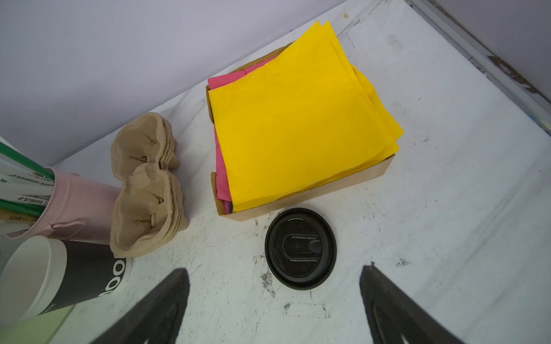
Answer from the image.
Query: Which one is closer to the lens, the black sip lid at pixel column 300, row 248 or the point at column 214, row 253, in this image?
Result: The nearer one is the black sip lid at pixel column 300, row 248.
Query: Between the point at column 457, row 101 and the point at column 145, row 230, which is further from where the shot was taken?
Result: The point at column 145, row 230 sits farther back.
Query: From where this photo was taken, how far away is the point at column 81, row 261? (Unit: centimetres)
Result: 25 cm or so.
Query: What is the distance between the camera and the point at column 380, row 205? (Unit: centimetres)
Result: 24 cm from the camera.
